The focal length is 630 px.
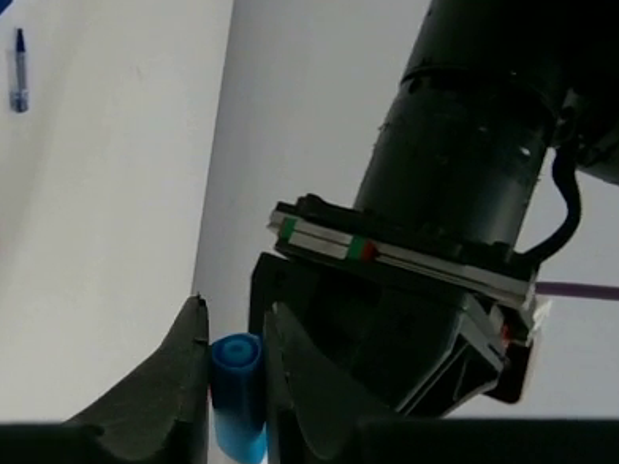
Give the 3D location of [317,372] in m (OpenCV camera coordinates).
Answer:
(0.001, 0.022, 0.100)

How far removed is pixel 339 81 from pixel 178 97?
0.285m

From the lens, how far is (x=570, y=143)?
239mm

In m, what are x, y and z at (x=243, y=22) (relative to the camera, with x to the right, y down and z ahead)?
(-0.097, -0.304, 0.898)

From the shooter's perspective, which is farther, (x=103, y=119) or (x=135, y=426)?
(x=103, y=119)

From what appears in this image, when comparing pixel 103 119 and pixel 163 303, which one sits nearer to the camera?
pixel 103 119

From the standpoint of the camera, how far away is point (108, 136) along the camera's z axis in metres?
0.480

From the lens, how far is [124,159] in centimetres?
51.2

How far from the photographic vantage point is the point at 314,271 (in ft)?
0.608

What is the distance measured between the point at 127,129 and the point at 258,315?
14.75 inches

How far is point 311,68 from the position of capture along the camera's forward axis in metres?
0.860

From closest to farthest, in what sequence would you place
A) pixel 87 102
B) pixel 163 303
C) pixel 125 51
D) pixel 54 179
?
pixel 54 179 → pixel 87 102 → pixel 125 51 → pixel 163 303

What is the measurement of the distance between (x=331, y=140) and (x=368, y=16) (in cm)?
19.9

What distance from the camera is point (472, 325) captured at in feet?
0.599

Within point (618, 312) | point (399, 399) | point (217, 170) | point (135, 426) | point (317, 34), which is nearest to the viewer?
point (135, 426)

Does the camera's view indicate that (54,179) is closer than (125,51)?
Yes

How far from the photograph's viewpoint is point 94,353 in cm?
47.1

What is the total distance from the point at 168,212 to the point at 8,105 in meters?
0.274

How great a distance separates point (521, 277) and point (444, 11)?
10.2cm

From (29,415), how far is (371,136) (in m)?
0.557

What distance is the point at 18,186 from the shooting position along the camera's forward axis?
1.201 feet

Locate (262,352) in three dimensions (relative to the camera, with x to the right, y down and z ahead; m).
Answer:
(-0.009, 0.023, 0.122)

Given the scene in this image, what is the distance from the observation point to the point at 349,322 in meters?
0.188
